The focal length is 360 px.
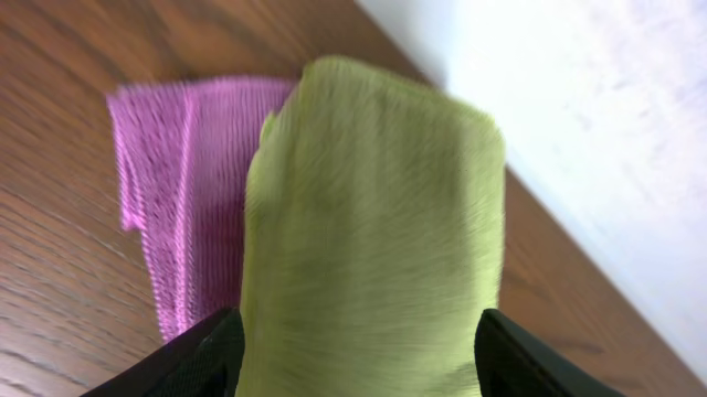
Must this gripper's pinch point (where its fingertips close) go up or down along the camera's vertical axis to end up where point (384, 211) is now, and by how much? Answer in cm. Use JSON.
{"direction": "up", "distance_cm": 2.8}

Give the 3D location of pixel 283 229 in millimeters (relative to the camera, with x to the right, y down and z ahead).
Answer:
(-30, 13, 145)

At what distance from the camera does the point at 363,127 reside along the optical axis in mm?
158

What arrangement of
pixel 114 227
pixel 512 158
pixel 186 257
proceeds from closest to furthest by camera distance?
1. pixel 186 257
2. pixel 114 227
3. pixel 512 158

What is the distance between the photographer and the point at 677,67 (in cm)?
22.1

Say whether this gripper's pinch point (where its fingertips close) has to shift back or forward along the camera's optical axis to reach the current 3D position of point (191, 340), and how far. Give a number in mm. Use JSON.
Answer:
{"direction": "back", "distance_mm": 23}

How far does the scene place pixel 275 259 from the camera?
0.471ft

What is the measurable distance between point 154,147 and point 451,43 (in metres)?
0.216

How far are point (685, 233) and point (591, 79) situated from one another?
7.40 inches

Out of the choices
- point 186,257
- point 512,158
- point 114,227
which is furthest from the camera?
point 512,158

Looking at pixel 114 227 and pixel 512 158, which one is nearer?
pixel 114 227

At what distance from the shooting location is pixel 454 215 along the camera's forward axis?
0.176m

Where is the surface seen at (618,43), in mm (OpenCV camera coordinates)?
(164, -98, 223)

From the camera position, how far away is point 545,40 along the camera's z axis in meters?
0.236

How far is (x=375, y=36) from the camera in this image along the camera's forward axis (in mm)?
245

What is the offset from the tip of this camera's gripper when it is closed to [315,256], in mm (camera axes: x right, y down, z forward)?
(-16, -10, 52)

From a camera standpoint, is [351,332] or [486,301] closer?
[351,332]

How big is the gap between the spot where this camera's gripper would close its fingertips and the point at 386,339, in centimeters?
6.9

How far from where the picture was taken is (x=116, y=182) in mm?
168

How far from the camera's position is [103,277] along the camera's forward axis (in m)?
0.164

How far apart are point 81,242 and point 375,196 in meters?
0.134

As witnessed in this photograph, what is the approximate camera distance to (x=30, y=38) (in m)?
0.156

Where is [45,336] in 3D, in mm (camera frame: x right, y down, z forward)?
(-134, 59, 153)

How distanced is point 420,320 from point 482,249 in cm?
5.1

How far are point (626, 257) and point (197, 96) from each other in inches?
16.67
